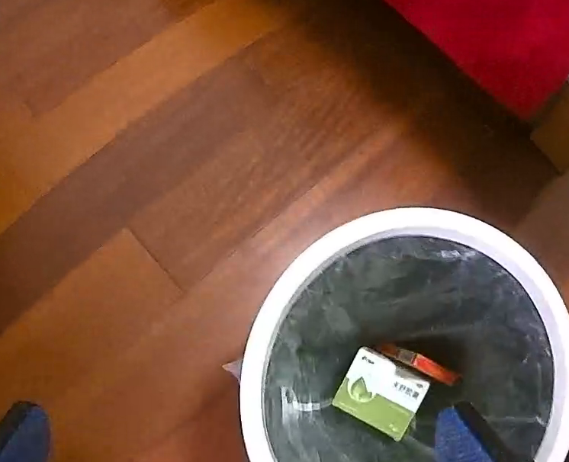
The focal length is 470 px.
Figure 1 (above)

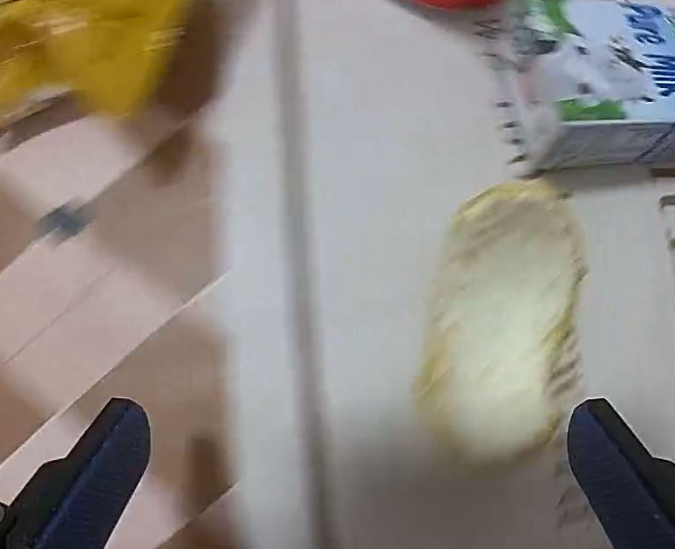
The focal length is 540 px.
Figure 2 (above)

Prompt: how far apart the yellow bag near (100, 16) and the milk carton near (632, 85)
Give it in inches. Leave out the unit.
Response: 6.6

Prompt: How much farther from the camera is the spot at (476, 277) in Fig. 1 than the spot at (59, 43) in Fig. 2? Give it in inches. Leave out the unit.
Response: 8.4

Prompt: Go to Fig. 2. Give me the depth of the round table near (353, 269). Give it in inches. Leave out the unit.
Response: 6.4

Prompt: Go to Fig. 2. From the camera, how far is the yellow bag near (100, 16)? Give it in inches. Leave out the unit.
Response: 5.4

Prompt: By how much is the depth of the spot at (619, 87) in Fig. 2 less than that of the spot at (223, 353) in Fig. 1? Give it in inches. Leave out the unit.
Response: 15.8

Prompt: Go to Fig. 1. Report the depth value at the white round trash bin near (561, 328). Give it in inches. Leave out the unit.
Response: 11.8

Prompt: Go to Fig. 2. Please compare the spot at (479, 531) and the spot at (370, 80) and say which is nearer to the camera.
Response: spot at (479, 531)

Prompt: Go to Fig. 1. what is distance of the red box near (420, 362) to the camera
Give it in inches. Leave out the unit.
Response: 17.4

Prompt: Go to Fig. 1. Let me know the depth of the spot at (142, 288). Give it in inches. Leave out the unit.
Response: 22.3

